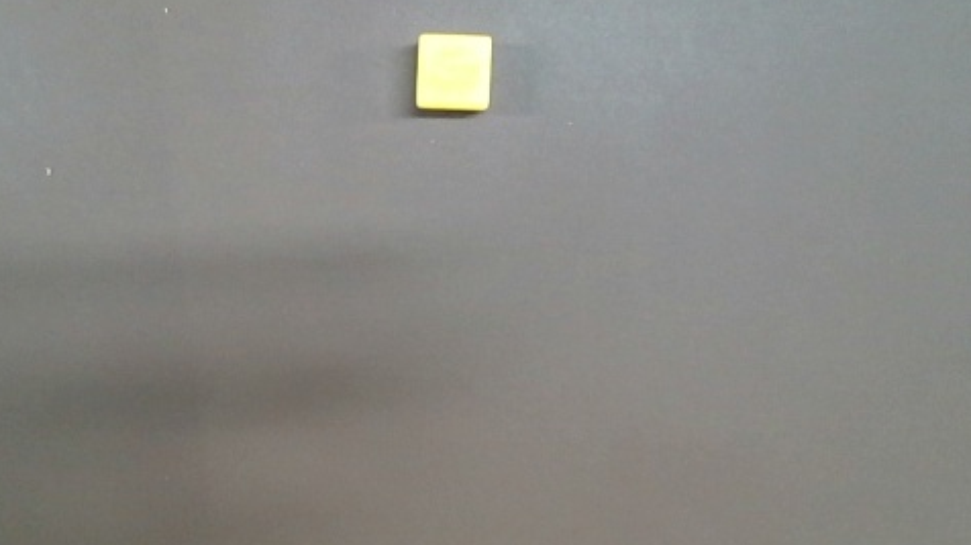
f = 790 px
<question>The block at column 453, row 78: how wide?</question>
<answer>Just about 5.1 centimeters.</answer>
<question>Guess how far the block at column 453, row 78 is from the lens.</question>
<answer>Depth: 55.2 centimeters.</answer>
